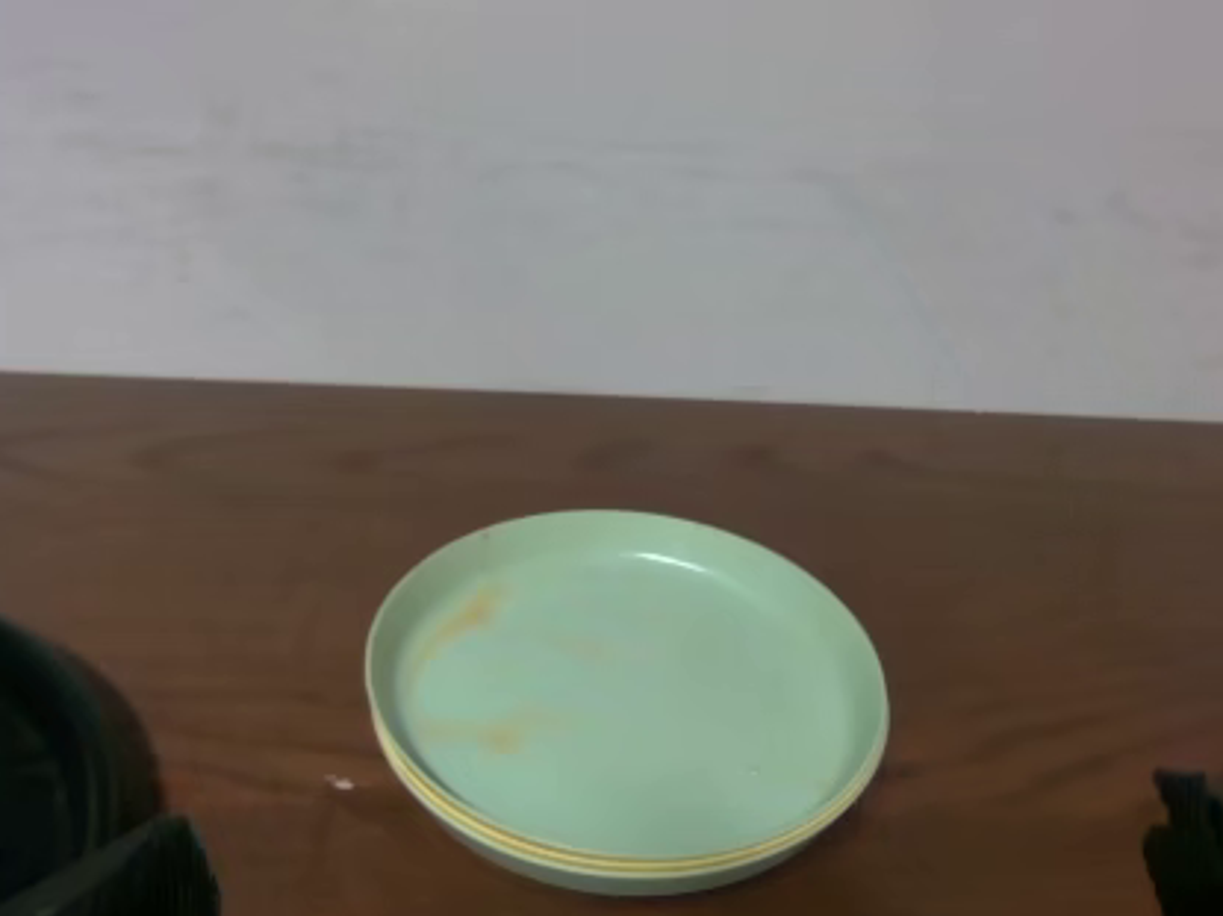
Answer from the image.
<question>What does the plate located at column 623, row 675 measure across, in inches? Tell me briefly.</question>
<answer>Looks like 7.0 inches.</answer>
